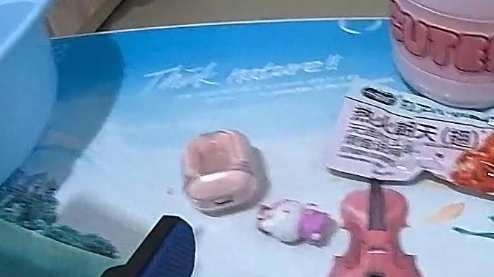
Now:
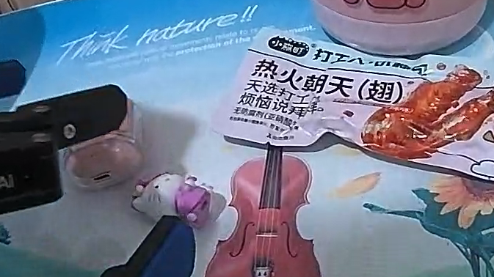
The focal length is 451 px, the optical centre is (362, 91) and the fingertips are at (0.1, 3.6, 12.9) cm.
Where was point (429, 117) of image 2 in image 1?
out of view
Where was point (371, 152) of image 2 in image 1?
[456, 187]
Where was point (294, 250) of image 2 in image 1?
[401, 263]
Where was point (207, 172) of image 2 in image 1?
[318, 199]
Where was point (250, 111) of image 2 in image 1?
[355, 150]
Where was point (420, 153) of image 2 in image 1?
out of view
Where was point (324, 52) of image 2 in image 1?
[409, 102]
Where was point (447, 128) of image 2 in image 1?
out of view
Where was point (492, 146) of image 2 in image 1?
out of view
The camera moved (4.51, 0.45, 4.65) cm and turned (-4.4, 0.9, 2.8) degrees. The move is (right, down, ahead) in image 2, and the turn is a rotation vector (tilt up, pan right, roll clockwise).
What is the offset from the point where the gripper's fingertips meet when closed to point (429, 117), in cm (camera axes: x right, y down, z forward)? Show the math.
In image 1: out of view, so can't triangulate
Estimated depth ≈ 19.6 cm
Right of the camera = (x − centre x) × depth ÷ focal length = (429 − 362) × 19.6 ÷ 451 = 2.9 cm
Down from the camera = (y − centre y) × depth ÷ focal length = (117 − 91) × 19.6 ÷ 451 = 1.1 cm
From the fingertips = (right, down, depth) − fingertips = (2.9, 1.1, 19.6) − (0.1, 3.6, 12.9) = (2.8, -2.5, 6.7) cm
Is that point where the fingertips would close? no
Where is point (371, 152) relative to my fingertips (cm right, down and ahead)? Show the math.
In image 1: (456, 187)
Lens distortion: small
Without the rotation = (456, 187) rotated by (4.4, -0.9, -2.8) degrees = (451, 147)
Disparity in x = 451 − 371 = 80 px
Pixels from centre = 451 − 362 = 89 px
Depth = (focal length × move right − pixels from centre × move ahead) ÷ disparity = (451 × 4.51 − 89 × 4.65) ÷ 80 = (2034.01 − 413.85) ÷ 80 = 1620.16 ÷ 80 = 20.3 cm
Right of the camera = (x − centre x) × depth ÷ focal length = (371 − 362) × 20.3 ÷ 451 = 0.4 cm
Down from the camera = (y − centre y) × depth ÷ focal length = (152 − 91) × 20.3 ÷ 451 = 2.7 cm
From the fingertips = (right, down, depth) − fingertips = (0.4, 2.7, 20.3) − (0.1, 3.6, 12.9) = (0.3, -0.9, 7.4) cm
Is that point where the fingertips would close? no
